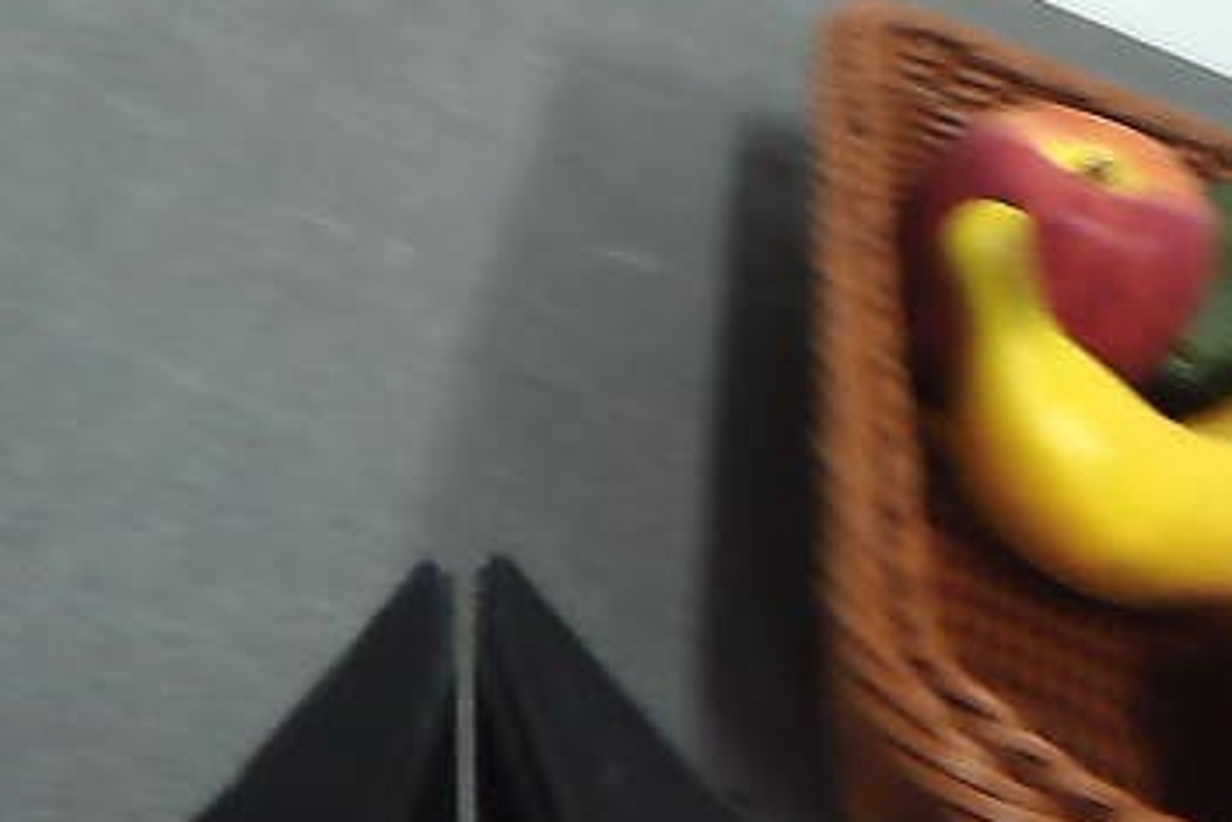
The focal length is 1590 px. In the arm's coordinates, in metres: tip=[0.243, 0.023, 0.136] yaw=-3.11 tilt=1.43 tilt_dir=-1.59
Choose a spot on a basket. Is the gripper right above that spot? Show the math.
Basket: pixel (967, 781)
Going straight down, the gripper lands: below the image
Error right in the image ≈ 0.090 m
Error up in the image ≈ 0.059 m
Image right, in the arm's axes = (cos(yaw), sin(yaw)) = (cos(-3.11), sin(-3.11)) = (-1.000, -0.032)
Image up, in the arm's axes = (-sin(yaw), cos(yaw)) = (0.032, -1.000)
Move = error right * image right + error up * image up = 0.090 * (-1.000, -0.032) + 0.059 * (0.032, -1.000) = (-0.088, -0.062) m
Target = tip + move = (0.243, 0.023) + (-0.088, -0.062) = (0.155, -0.039) m
Distance to move = sqrt((-0.088)^2 + (-0.062)^2) = 0.108 m
Lined up (within 0.02 m)? 0.108 >= 0.02, so no
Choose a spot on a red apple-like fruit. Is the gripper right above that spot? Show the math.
Red apple-like fruit: pixel (1086, 225)
Going straight down, the gripper lands: below the image
Error right in the image ≈ 0.151 m
Error up in the image ≈ 0.207 m
Image right, in the arm's axes = (cos(yaw), sin(yaw)) = (cos(-3.11), sin(-3.11)) = (-1.000, -0.032)
Image up, in the arm's axes = (-sin(yaw), cos(yaw)) = (0.032, -1.000)
Move = error right * image right + error up * image up = 0.151 * (-1.000, -0.032) + 0.207 * (0.032, -1.000) = (-0.144, -0.212) m
Target = tip + move = (0.243, 0.023) + (-0.144, -0.212) = (0.099, -0.189) m
Distance to move = sqrt((-0.144)^2 + (-0.212)^2) = 0.256 m
Lined up (within 0.02 m)? 0.256 >= 0.02, so no
